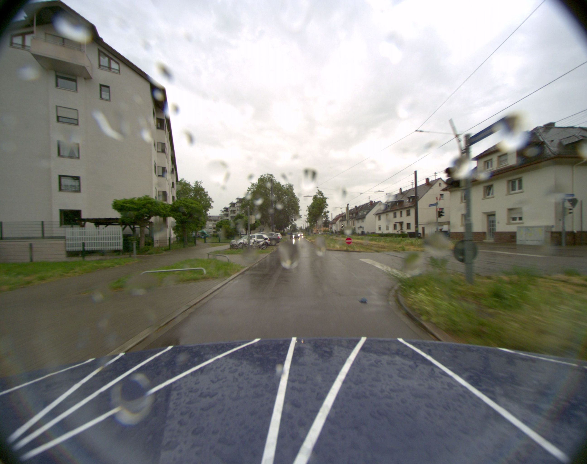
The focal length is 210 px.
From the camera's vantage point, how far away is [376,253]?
14850 millimetres

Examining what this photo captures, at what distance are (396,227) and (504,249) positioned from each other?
30.0 meters

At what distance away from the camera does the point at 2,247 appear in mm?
13665

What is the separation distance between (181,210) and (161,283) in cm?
1637

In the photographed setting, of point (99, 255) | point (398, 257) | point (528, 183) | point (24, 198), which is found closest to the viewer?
point (398, 257)

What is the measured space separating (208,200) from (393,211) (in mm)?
61651

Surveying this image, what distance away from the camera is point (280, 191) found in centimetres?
6346

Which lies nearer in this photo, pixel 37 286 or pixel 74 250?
pixel 37 286

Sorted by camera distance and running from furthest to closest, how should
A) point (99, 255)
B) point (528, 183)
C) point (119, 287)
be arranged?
1. point (528, 183)
2. point (99, 255)
3. point (119, 287)

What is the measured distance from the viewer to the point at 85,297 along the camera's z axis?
543cm

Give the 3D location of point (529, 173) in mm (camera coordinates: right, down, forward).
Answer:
(20328, -5242, 17854)

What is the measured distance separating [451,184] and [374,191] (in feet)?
106

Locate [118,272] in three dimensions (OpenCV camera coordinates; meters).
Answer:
(-7.61, 1.64, 8.92)

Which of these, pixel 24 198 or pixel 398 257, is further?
pixel 24 198

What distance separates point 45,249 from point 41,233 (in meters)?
3.96

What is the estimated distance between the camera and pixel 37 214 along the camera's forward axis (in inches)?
632

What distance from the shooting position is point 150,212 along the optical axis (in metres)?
14.1

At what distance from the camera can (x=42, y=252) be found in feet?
45.4

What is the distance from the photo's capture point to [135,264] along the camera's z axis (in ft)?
35.6

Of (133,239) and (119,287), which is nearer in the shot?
(119,287)

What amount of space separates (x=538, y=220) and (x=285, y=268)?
22256mm

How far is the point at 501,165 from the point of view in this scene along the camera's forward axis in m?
20.7

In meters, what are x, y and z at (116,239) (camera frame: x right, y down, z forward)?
(-12.31, 0.34, 14.21)
